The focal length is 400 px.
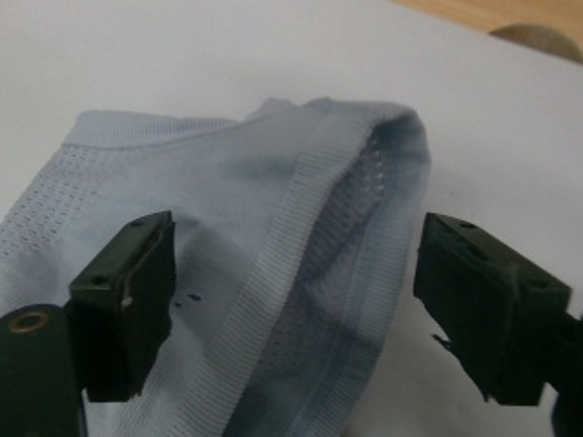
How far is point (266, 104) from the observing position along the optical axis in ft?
0.602

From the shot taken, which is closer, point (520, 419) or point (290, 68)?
point (520, 419)

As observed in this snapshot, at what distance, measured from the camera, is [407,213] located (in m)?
0.129

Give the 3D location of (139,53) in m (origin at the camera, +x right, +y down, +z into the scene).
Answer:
(-0.081, -0.088, 0.204)

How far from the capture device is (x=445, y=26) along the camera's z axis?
19.7cm

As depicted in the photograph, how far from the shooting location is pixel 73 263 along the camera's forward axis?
5.08 inches

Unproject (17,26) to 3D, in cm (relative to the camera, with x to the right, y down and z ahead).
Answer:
(-16.3, -11.5, 22.0)

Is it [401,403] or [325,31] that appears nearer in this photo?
[401,403]

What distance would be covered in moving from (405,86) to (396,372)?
0.403ft

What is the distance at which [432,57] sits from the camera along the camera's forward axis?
0.190 m

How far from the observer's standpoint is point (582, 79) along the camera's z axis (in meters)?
0.182

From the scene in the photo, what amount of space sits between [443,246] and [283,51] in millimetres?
142

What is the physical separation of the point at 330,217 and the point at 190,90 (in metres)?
0.111

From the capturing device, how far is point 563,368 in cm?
7.0

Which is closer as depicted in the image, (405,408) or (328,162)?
(328,162)

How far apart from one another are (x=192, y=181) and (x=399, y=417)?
105 millimetres

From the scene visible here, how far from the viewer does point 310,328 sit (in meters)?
0.126

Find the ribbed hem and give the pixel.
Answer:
[299, 264]
